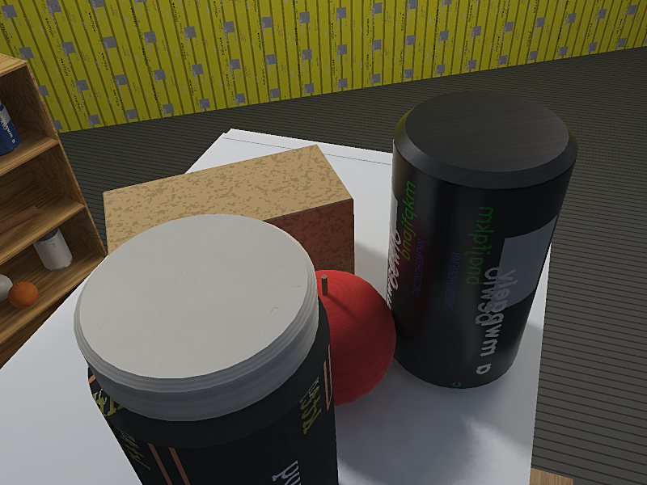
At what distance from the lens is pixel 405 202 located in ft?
0.68

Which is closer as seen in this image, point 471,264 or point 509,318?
point 471,264

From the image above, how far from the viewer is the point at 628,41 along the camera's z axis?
3131mm

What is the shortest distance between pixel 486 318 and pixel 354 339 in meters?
0.05

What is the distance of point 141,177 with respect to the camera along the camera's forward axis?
2398 mm

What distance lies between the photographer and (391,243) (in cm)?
23.6

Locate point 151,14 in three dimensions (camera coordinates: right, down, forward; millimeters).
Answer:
(-767, -1019, 2470)

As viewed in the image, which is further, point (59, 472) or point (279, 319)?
point (59, 472)

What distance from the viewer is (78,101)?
8.678 ft

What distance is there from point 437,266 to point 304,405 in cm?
9.6

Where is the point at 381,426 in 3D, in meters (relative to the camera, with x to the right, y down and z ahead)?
(0.026, 0.083, 0.248)

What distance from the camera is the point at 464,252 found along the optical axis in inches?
7.93

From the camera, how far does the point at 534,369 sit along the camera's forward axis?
0.876ft

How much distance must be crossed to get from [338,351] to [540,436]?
1398 millimetres

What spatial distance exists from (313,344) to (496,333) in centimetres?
12.0

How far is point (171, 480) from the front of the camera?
0.444 feet

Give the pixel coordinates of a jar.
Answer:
(212, 355)
